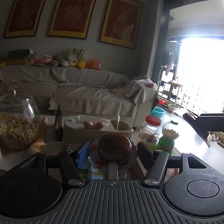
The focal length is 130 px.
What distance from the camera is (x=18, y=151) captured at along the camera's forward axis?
19.16 inches

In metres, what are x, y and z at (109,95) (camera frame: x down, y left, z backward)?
(-0.206, 0.028, -1.667)

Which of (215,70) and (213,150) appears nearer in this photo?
(213,150)

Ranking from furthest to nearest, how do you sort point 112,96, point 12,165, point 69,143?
point 112,96, point 12,165, point 69,143

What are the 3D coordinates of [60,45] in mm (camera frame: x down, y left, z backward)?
(-1131, 862, -1855)

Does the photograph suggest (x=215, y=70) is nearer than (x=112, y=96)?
No

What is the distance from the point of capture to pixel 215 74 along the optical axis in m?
2.19

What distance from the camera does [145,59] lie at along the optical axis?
6.751ft

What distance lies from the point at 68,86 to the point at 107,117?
0.71 m

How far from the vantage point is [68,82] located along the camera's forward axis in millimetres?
1881

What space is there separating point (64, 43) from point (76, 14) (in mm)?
574

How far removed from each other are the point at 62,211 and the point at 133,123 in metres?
1.81

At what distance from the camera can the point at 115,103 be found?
1.59 m

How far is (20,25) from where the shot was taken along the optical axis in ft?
4.77

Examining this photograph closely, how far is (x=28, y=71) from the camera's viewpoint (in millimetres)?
1647

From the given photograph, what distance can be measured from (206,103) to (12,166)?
3.49 metres

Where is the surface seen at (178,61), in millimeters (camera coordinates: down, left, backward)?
(-1296, -1683, -2822)

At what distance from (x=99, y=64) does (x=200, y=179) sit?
221.3 cm

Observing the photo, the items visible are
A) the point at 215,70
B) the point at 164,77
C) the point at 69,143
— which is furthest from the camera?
the point at 164,77

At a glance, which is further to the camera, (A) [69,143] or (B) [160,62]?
(B) [160,62]

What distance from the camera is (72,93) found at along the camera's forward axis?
1484 millimetres

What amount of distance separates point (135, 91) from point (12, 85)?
1.70 m

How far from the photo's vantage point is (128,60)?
229.5 cm
